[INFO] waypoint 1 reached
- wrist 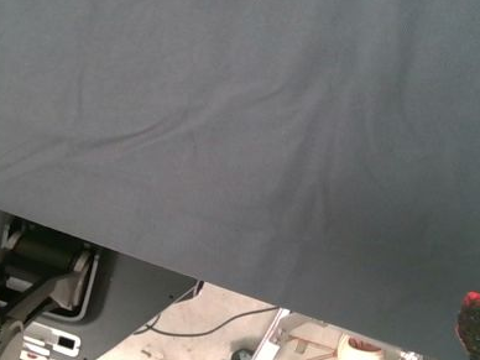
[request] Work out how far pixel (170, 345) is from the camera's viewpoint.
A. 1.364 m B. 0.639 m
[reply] A. 1.364 m
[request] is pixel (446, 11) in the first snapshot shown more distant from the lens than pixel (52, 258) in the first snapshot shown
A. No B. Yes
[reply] A. No
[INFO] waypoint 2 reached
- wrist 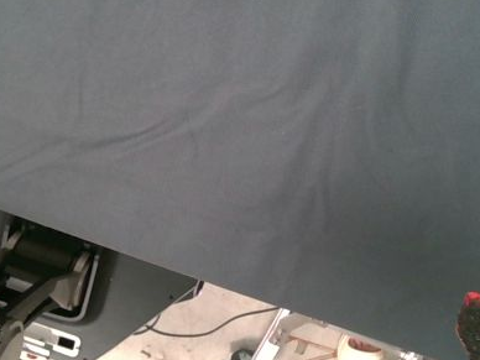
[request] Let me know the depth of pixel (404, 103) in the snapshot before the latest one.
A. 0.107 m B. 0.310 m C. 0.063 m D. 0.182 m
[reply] B. 0.310 m
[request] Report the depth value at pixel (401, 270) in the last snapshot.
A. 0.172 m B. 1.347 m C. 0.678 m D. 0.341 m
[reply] D. 0.341 m
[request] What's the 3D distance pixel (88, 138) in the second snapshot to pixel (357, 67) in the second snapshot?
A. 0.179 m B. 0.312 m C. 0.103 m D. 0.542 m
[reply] A. 0.179 m
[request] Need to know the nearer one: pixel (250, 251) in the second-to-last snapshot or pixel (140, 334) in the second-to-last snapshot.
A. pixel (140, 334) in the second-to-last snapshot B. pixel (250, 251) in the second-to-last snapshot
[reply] B. pixel (250, 251) in the second-to-last snapshot
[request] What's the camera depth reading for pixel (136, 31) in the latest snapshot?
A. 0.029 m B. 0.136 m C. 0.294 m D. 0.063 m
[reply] C. 0.294 m
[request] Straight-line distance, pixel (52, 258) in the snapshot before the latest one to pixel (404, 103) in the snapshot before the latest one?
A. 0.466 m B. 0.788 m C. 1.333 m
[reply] B. 0.788 m
